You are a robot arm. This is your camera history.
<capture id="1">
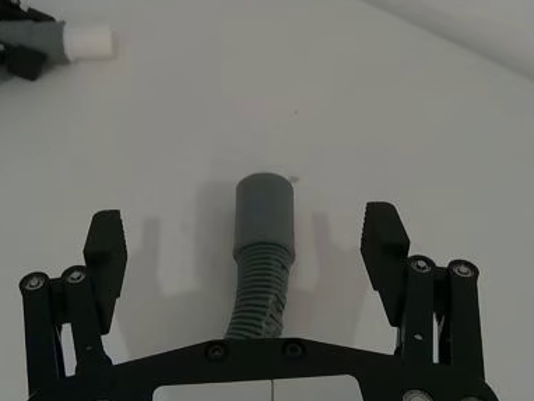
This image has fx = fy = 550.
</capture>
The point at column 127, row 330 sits 291 mm from the camera.
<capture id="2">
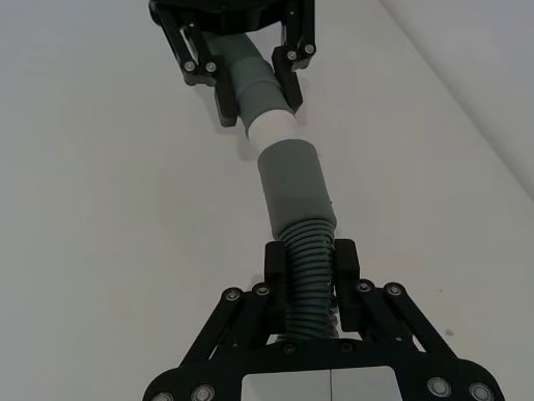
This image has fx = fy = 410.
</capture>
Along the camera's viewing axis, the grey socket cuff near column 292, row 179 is 183 mm out.
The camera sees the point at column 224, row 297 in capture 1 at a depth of 302 mm.
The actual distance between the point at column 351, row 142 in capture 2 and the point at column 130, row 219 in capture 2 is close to 212 mm.
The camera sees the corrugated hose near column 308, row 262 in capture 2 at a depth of 168 mm.
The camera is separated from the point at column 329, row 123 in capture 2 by 404 mm.
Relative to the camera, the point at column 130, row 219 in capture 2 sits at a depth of 319 mm.
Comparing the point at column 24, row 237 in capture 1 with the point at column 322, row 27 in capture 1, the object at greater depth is the point at column 322, row 27 in capture 1.
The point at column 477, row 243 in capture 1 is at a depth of 322 mm.
